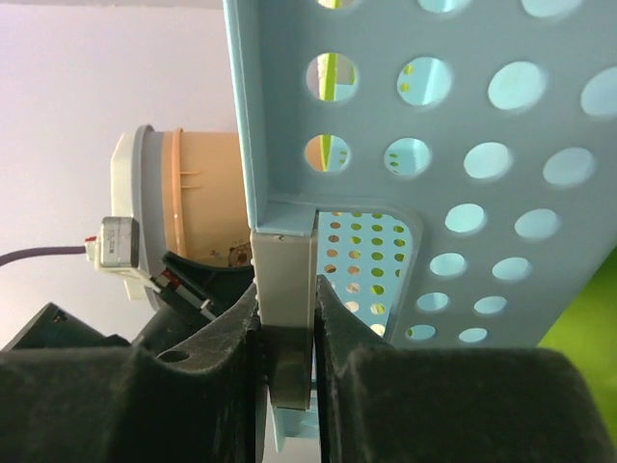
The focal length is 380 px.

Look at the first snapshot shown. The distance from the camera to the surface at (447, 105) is 8.6 centimeters.
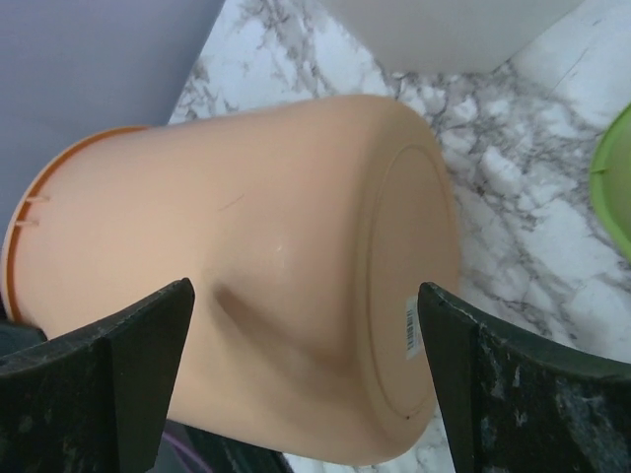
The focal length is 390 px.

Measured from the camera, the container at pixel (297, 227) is 14.5 centimeters away.
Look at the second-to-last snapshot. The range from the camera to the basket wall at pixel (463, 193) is 10.1 centimeters.
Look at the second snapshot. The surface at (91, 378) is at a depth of 8.3 centimeters.
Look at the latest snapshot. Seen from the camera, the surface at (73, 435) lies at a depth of 7.7 centimeters.
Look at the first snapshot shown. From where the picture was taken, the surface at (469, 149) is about 9.3 centimeters away.
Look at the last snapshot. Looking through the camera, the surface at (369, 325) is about 15.1 centimeters away.
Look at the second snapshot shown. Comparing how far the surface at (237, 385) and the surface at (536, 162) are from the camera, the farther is the surface at (536, 162).
